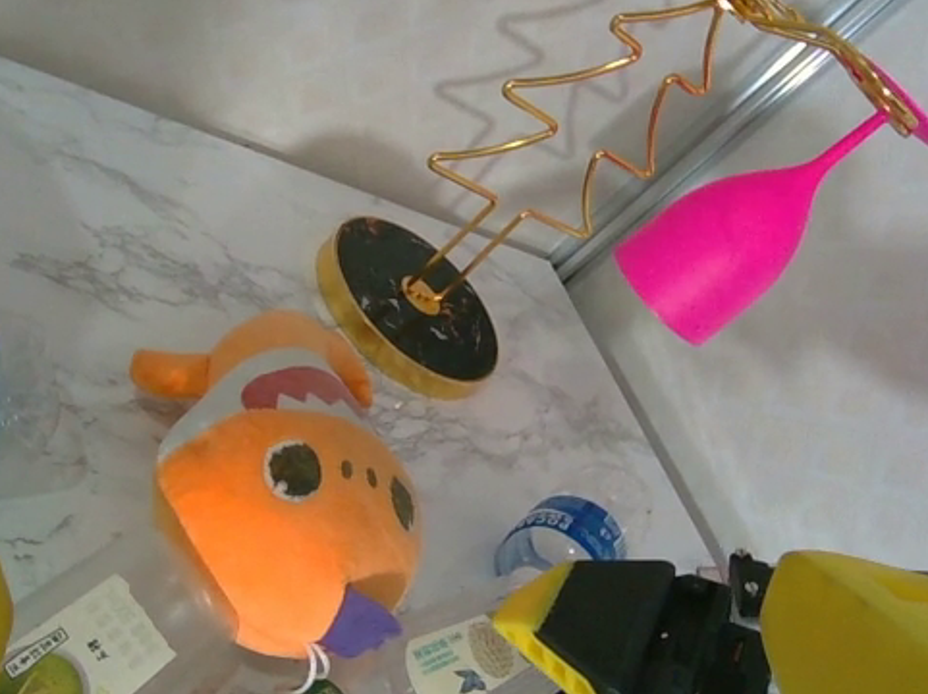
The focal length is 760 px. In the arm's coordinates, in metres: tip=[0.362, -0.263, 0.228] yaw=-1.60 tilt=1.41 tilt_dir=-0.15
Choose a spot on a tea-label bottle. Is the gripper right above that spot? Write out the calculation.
Tea-label bottle: at (91, 662)
Going straight down, the gripper lands: below the picture
Offset right in the picture ~ 0.008 m
Offset up in the picture ~ 0.052 m
Picture right, in the arm's axes = (cos(yaw), sin(yaw)) = (cos(-1.60), sin(-1.60)) = (-0.029, -1.000)
Picture up, in the arm's axes = (-sin(yaw), cos(yaw)) = (1.000, -0.029)
Move = offset right * picture right + offset up * picture up = 0.008 * (-0.029, -1.000) + 0.052 * (1.000, -0.029) = (0.052, -0.010) m
New position = tip + move = (0.362, -0.263) + (0.052, -0.010) = (0.414, -0.273) m
Distance to move = sqrt(0.052**2 + (-0.010)**2) = 0.053 m
Lined up (within 0.02 m)? 0.053 >= 0.02, so no
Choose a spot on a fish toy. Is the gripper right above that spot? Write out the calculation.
Fish toy: at (284, 500)
Going straight down, the gripper lands: below the picture
Offset right in the picture ~ 0.049 m
Offset up in the picture ~ 0.113 m
Picture right, in the arm's axes = (cos(yaw), sin(yaw)) = (cos(-1.60), sin(-1.60)) = (-0.029, -1.000)
Picture up, in the arm's axes = (-sin(yaw), cos(yaw)) = (1.000, -0.029)
Move = offset right * picture right + offset up * picture up = 0.049 * (-0.029, -1.000) + 0.113 * (1.000, -0.029) = (0.112, -0.052) m
New position = tip + move = (0.362, -0.263) + (0.112, -0.052) = (0.474, -0.315) m
Distance to move = sqrt(0.112**2 + (-0.052)**2) = 0.123 m
Lined up (within 0.02 m)? 0.123 >= 0.02, so no
